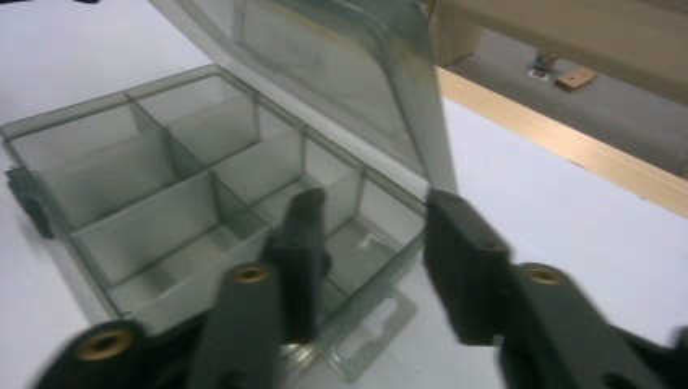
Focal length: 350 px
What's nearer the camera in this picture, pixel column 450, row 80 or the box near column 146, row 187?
the box near column 146, row 187
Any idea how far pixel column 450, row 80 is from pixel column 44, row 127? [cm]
37.2 cm
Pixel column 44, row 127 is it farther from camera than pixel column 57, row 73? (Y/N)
N
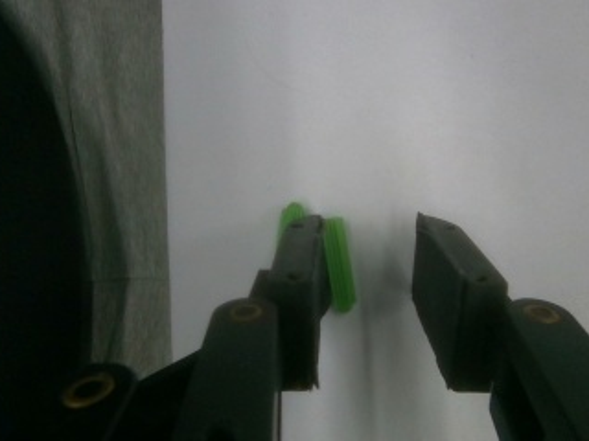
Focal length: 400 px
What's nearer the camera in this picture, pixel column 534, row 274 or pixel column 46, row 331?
pixel column 534, row 274
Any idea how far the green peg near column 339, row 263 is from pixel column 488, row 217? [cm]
4.4 cm
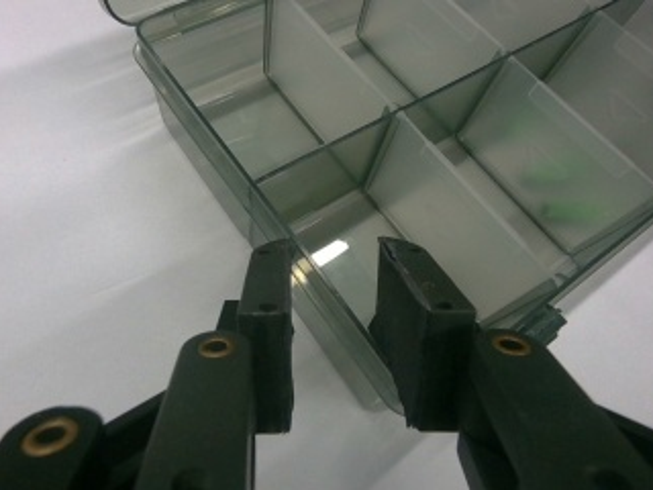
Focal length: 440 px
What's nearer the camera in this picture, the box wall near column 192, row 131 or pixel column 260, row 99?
the box wall near column 192, row 131
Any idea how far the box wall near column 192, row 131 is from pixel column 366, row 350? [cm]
8.2 cm
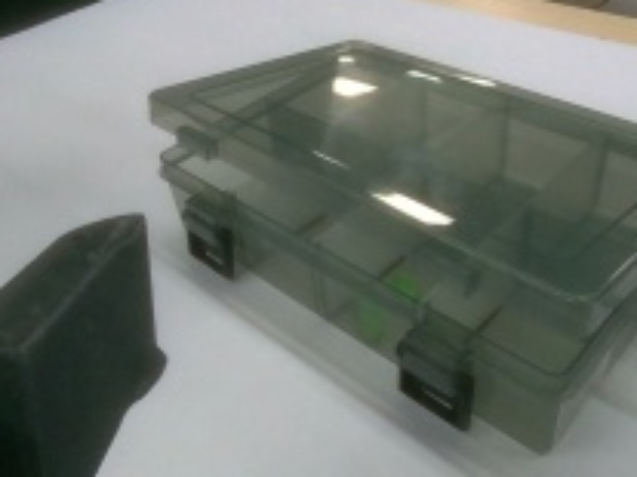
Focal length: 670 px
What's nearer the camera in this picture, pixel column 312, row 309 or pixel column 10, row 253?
pixel column 312, row 309
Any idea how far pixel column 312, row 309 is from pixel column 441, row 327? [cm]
7.3 cm
